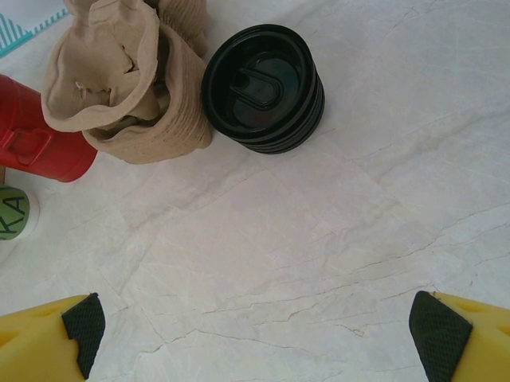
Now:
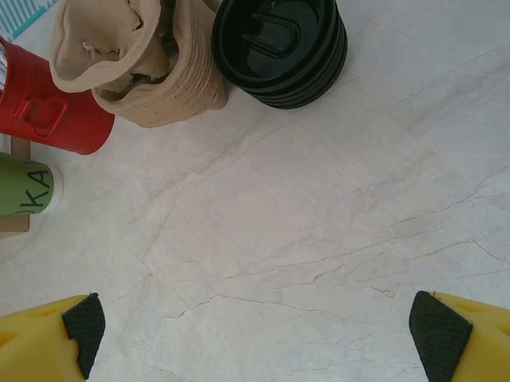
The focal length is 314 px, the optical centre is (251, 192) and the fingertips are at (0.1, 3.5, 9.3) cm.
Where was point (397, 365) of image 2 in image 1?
out of view
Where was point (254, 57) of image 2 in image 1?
[240, 107]
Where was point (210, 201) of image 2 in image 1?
[191, 236]
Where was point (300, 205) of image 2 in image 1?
[277, 245]
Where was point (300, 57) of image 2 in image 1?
[284, 112]
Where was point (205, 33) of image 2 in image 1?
[195, 82]
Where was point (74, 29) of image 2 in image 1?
[68, 69]
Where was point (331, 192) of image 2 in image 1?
[306, 234]
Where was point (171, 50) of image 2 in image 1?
[161, 91]
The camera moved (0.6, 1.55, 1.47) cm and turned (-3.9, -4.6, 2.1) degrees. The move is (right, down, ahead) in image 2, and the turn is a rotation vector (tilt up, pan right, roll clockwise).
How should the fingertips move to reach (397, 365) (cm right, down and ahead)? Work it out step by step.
In image 1: out of view, so can't triangulate
Estimated depth ~ 21.4 cm
Right of the camera ~ 10.1 cm
Down from the camera ~ 12.0 cm
Offset = (right, down, depth) - fingertips = (10.1, 12.0, 21.4) - (0.1, 3.5, 9.3) = (10.0, 8.5, 12.1) cm
Would the fingertips close on that exact spot? no
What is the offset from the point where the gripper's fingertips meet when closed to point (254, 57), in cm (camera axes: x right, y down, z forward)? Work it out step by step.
In image 1: (240, 107)
Lens distortion: small
With the camera's turn undone = (240, 107) rotated by (3.9, 4.6, -2.1) degrees = (262, 84)
Parallax in y = 84 - 57 = 27 px
Pixels from centre = 84 - 192 = -108 px
Depth = (focal length * move down - pixels from centre * move ahead) / parallax = (314 * 1.55 - (-108) * 1.47) / 27 = (486.7 - (-158.76)) / 27 = 645.46 / 27 = 23.9 cm
Right of the camera = (x - centre x) * depth / focal length = (254 - 251) * 23.9 / 314 = 0.2 cm
Down from the camera = (y - centre y) * depth / focal length = (57 - 192) * 23.9 / 314 = -10.3 cm
Offset = (right, down, depth) - fingertips = (0.2, -10.3, 23.9) - (0.1, 3.5, 9.3) = (0.1, -13.8, 14.6) cm
Would the fingertips close on that exact spot? no
